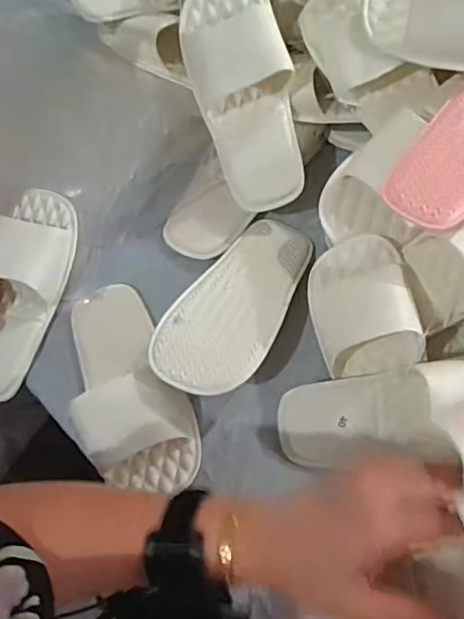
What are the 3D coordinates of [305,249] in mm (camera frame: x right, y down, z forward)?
(81, -65, 607)

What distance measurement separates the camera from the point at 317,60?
0.610 metres

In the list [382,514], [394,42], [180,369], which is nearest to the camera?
[382,514]

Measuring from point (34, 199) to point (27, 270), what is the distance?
0.303ft

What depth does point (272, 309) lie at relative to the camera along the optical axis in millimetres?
553

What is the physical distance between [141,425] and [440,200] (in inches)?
13.10

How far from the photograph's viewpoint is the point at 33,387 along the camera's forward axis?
59.6 cm

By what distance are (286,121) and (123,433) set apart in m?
0.365

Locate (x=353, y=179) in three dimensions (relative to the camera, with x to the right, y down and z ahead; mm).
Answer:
(123, -130, 560)

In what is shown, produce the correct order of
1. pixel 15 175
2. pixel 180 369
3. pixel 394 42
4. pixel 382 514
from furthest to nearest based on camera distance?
pixel 15 175 > pixel 394 42 > pixel 180 369 > pixel 382 514

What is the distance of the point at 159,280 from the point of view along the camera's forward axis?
0.629 meters

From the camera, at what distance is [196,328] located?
1.729ft

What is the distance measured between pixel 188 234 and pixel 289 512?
0.386 meters

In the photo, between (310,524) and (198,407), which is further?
(198,407)

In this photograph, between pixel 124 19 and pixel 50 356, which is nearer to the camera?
pixel 50 356

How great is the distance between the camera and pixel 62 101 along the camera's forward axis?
0.664 m

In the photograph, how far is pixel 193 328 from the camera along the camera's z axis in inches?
20.73

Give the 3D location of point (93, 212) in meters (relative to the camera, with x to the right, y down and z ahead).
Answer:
(-0.156, -0.110, 0.643)

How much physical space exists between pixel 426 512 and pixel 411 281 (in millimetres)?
268

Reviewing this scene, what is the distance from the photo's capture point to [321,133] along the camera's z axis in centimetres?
68.1

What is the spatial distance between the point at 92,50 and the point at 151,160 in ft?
0.662

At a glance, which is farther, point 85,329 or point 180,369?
point 85,329

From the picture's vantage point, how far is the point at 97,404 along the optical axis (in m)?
0.509
